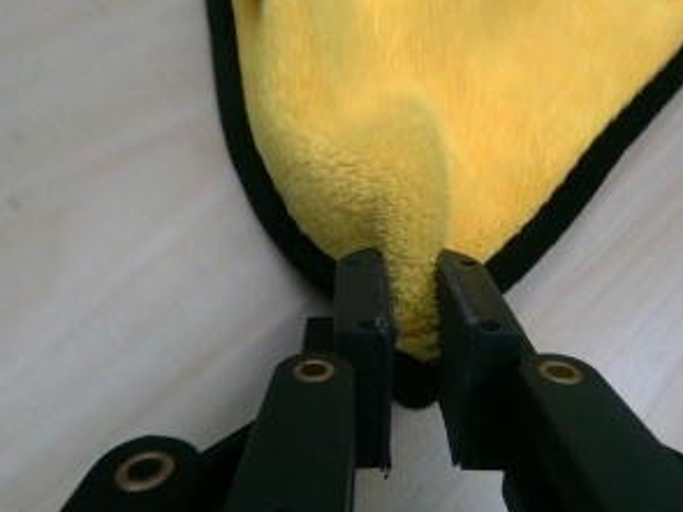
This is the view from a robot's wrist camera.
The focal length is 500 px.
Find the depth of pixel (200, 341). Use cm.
12.9 cm
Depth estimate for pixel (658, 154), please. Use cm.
16.4 cm
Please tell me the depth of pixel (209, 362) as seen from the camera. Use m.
0.127 m
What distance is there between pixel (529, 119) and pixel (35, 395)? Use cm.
16.0 cm
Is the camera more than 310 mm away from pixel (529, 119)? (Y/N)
N
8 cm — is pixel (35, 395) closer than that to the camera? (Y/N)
N
